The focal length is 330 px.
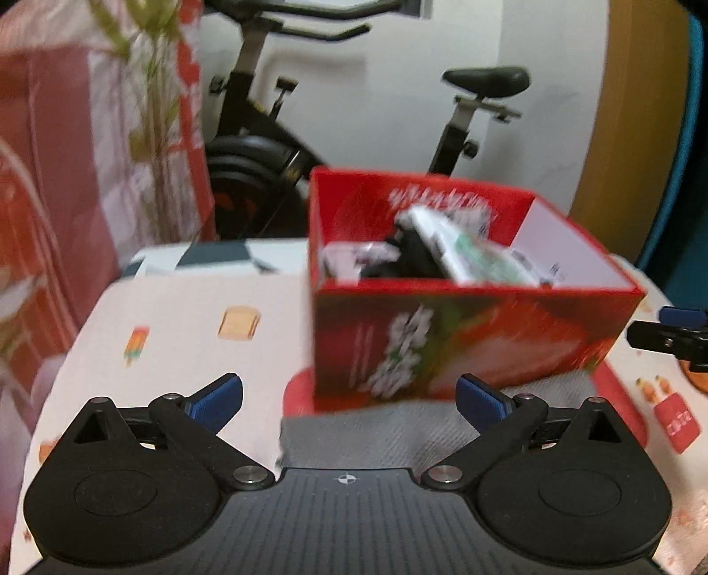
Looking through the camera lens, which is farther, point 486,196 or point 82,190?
point 486,196

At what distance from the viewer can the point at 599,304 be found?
0.699 ft

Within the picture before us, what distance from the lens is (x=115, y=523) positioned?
1.45 inches

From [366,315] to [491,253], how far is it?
16.9 centimetres

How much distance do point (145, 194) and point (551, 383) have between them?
23.23 inches

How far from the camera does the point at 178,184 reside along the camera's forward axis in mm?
542

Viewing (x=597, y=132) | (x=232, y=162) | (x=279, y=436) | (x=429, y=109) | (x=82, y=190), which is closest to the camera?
(x=279, y=436)

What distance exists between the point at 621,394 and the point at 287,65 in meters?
1.155

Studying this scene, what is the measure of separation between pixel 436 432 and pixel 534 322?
0.108 m

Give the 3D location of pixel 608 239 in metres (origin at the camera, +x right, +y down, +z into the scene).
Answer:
(0.671, -0.152, 0.646)

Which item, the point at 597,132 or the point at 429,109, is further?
the point at 429,109

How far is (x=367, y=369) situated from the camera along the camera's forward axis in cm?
22.9

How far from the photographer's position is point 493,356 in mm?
234

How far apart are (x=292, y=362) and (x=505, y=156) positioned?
101.9 cm

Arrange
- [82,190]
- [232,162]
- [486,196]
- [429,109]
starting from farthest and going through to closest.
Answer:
[429,109]
[232,162]
[486,196]
[82,190]

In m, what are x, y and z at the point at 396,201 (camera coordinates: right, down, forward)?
(0.058, -0.117, 0.382)

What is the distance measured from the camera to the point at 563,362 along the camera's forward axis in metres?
0.256

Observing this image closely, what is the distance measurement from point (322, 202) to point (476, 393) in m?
0.310

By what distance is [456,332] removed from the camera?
0.213 metres

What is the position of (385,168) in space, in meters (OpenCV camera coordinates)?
(0.133, -0.459, 1.104)

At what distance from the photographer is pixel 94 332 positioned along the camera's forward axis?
29.7cm

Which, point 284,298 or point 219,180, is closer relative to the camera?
point 284,298

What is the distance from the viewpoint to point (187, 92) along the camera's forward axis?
19.89 inches
